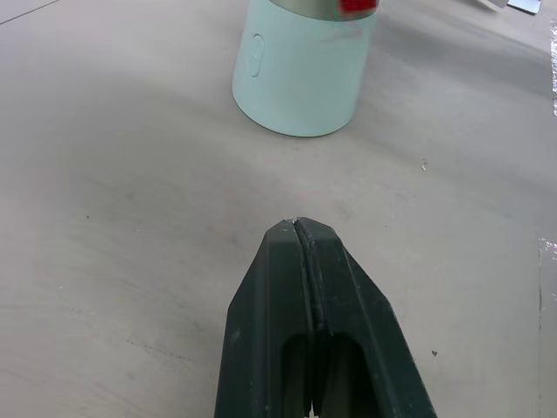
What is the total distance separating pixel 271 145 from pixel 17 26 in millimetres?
186

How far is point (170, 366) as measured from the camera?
11.6cm

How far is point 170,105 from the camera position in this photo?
0.195 metres

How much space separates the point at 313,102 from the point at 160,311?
12.8 cm

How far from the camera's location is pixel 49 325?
118 mm

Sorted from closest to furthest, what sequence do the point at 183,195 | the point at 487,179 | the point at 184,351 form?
the point at 184,351
the point at 183,195
the point at 487,179

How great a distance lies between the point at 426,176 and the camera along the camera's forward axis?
0.637 ft

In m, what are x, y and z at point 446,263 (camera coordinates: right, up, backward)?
(0.079, -0.026, -0.161)

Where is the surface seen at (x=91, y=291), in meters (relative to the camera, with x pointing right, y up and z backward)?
(-0.071, -0.031, -0.127)

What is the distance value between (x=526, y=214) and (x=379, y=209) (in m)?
0.090

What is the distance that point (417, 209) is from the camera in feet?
0.585

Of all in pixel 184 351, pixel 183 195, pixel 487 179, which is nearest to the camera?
pixel 184 351

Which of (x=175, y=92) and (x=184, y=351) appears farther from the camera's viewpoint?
(x=175, y=92)

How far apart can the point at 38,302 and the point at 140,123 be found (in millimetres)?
101

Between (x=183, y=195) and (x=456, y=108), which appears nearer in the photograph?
(x=183, y=195)

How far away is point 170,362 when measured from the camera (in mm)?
117

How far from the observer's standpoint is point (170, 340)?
12.1 centimetres

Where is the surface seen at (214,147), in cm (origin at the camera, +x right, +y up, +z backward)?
(-3.5, 3.2, -18.2)

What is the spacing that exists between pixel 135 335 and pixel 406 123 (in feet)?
0.639

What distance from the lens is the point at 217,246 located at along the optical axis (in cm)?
14.6

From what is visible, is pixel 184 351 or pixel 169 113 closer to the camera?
pixel 184 351

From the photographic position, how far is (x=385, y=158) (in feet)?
0.650

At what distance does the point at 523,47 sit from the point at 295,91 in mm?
282
